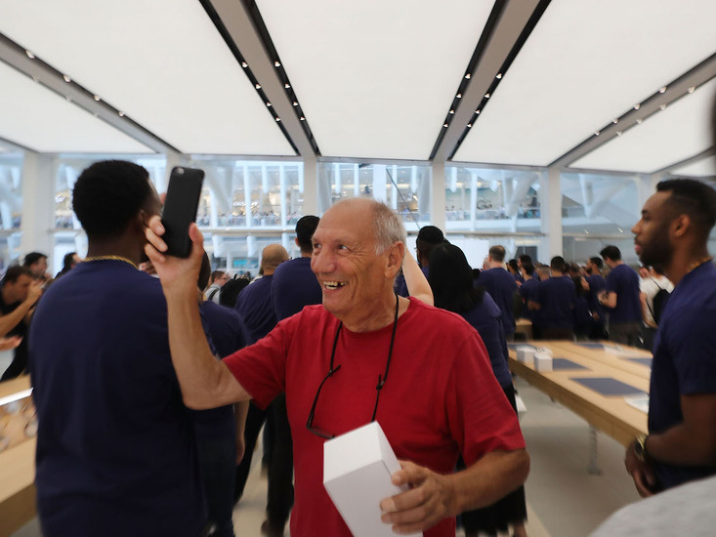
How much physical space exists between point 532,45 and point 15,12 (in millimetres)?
5921

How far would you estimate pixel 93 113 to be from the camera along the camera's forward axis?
790cm

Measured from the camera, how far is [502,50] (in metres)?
5.53

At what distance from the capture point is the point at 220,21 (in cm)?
507

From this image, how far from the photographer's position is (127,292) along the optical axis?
1.10 metres

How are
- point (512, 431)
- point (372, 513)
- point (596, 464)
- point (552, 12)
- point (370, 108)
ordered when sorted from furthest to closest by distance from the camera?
point (370, 108) → point (552, 12) → point (596, 464) → point (512, 431) → point (372, 513)

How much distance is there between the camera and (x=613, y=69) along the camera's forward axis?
6004 mm

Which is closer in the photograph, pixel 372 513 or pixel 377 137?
pixel 372 513

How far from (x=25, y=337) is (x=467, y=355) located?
12.5 ft

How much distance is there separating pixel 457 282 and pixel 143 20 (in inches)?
188

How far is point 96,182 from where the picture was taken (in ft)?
3.89

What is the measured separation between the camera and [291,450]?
2.69 meters

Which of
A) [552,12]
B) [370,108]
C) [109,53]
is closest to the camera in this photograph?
[552,12]

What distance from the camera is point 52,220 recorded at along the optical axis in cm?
1112

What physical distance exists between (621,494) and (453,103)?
6149 millimetres

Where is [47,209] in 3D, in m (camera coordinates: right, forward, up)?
(-7.65, 11.05, 1.46)

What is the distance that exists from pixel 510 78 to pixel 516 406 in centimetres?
523

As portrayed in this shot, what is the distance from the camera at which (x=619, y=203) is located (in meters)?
12.2

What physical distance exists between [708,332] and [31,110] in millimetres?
9943

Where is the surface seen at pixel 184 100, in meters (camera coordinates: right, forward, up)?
(-2.81, 7.21, 2.72)

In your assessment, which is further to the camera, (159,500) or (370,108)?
(370,108)

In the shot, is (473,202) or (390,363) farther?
(473,202)

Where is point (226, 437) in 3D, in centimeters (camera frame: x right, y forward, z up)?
(-56, 188, -71)
